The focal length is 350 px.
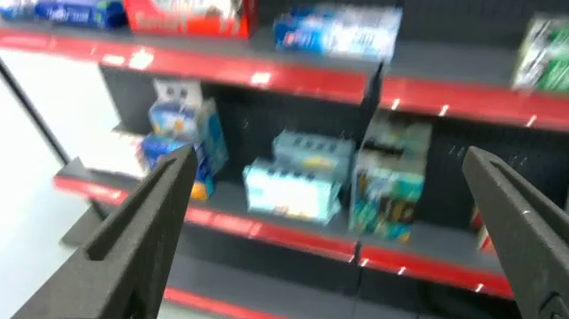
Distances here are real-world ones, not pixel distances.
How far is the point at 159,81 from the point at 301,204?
45.5 cm

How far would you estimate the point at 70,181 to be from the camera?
98.4cm

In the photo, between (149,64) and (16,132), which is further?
(16,132)

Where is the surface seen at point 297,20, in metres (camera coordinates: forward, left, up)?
(0.577, -0.023, 0.227)

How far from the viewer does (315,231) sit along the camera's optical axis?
2.579 feet

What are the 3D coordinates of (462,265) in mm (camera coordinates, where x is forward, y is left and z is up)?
(695, -374, -222)

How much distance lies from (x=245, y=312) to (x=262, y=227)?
375mm

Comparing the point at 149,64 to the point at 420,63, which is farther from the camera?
the point at 149,64

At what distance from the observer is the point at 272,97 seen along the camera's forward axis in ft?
2.956

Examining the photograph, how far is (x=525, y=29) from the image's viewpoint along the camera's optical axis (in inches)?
24.16

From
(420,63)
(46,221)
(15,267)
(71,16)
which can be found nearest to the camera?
(420,63)

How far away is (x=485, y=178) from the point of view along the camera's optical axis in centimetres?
10.9

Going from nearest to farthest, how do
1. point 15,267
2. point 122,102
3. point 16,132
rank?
point 122,102
point 15,267
point 16,132

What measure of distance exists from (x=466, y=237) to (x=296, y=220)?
0.385 metres

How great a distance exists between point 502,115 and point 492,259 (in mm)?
390

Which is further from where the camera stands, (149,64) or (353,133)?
(353,133)

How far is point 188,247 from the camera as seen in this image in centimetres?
122.5

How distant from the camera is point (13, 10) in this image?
771mm

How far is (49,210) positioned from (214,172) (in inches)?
43.41

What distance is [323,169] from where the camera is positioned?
83.3 centimetres

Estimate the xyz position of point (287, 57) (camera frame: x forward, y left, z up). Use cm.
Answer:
(55.9, -0.5, 16.1)

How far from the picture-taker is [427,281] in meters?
1.046

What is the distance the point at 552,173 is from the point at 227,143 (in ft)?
2.764
